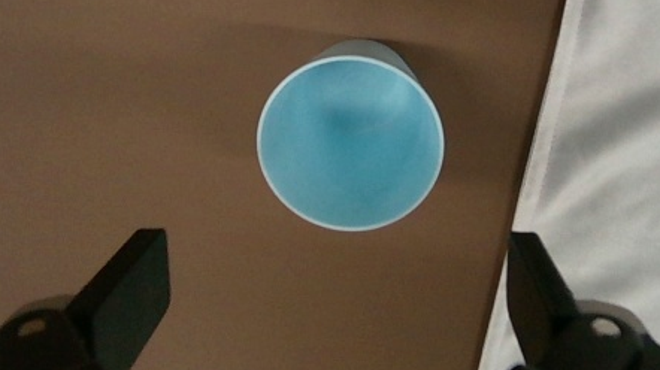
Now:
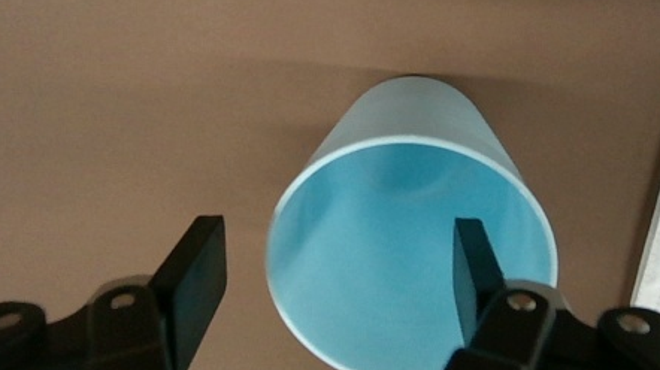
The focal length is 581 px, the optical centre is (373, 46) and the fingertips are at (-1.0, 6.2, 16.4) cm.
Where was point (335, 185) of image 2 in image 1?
[303, 109]
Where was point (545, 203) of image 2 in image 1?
[453, 137]
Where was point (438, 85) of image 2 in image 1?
[379, 46]
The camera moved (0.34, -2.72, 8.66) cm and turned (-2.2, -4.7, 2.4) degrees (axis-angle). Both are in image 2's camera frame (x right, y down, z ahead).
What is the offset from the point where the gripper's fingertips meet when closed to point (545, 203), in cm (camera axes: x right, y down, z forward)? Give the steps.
Match in image 1: (453, 137)
Lens distortion: small
With the camera's turn undone = (453, 137) rotated by (2.2, 4.7, -2.4) degrees = (505, 111)
Parallax in y = 111 - 203 = -92 px
Pixels from centre = 111 - 46 = 65 px
Depth = (focal length * move down - pixels from centre * move ahead) / parallax = (581 * (-2.72) - 65 * 8.66) / (-92) = (-1580.32 - 562.9) / (-92) = -2143.22 / (-92) = 23.3 cm
Right of the camera = (x - centre x) * depth / focal length = (545 - 373) * 23.3 / 581 = 6.9 cm
Down from the camera = (y - centre y) * depth / focal length = (203 - 46) * 23.3 / 581 = 6.3 cm
Offset = (right, down, depth) - fingertips = (6.9, 6.3, 23.3) - (-1.0, 6.2, 16.4) = (7.9, 0.1, 6.9) cm
Would the fingertips close on that exact spot? no
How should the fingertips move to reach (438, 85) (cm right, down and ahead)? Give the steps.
Match in image 1: (379, 46)
Lens distortion: small
With the camera's turn undone = (379, 46) rotated by (2.2, 4.7, -2.4) degrees = (426, 22)
Parallax in y = 22 - 85 = -63 px
Pixels from centre = 22 - 46 = -24 px
Depth = (focal length * move down - pixels from centre * move ahead) / parallax = (581 * (-2.72) - (-24) * 8.66) / (-63) = (-1580.32 - (-207.84)) / (-63) = -1372.48 / (-63) = 21.8 cm
Right of the camera = (x - centre x) * depth / focal length = (438 - 373) * 21.8 / 581 = 2.4 cm
Down from the camera = (y - centre y) * depth / focal length = (85 - 46) * 21.8 / 581 = 1.5 cm
Offset = (right, down, depth) - fingertips = (2.4, 1.5, 21.8) - (-1.0, 6.2, 16.4) = (3.4, -4.7, 5.4) cm
Would the fingertips close on that exact spot? no
